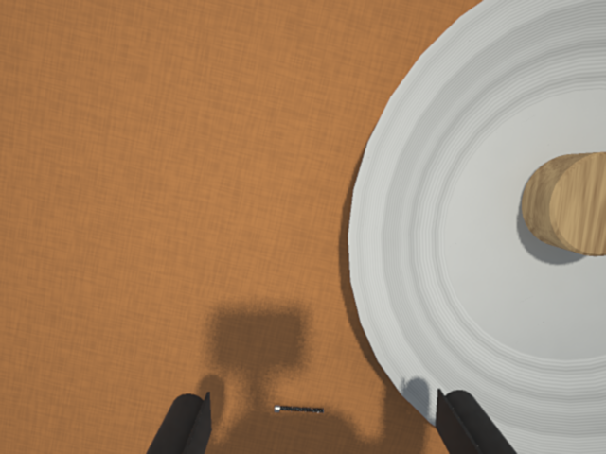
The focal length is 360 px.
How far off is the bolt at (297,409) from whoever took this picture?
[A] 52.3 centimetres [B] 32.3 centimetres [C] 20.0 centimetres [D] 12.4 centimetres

[C] 20.0 centimetres

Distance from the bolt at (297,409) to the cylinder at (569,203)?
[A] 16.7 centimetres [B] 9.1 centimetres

[A] 16.7 centimetres

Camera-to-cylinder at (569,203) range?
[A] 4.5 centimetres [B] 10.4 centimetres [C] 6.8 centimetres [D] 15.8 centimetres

[D] 15.8 centimetres

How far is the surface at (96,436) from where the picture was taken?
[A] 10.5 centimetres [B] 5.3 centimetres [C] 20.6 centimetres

[C] 20.6 centimetres

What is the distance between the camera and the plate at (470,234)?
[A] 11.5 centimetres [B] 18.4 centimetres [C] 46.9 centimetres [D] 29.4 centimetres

[B] 18.4 centimetres

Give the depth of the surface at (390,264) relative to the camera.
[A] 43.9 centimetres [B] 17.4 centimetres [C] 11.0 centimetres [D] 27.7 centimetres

[B] 17.4 centimetres

